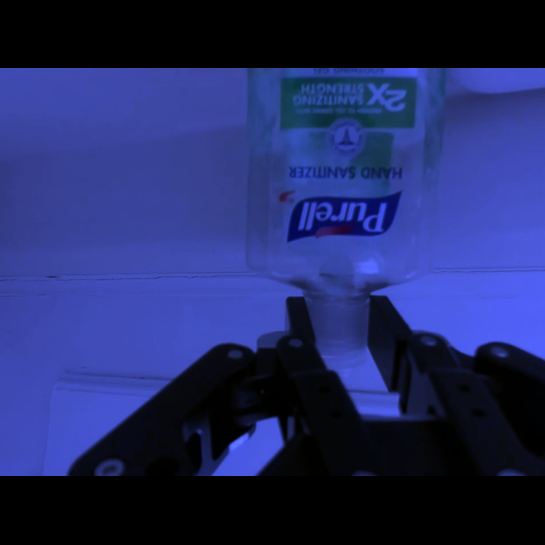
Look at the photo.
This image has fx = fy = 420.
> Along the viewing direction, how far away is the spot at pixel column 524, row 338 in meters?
0.219
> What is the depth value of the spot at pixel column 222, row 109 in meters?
0.238
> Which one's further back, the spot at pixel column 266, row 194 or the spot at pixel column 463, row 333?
spot at pixel column 463, row 333
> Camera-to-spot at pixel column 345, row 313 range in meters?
0.147
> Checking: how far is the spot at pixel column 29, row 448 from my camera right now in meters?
0.302
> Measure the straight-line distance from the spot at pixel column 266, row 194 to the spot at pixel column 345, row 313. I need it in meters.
0.050
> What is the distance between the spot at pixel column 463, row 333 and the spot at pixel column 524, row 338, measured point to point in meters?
0.029
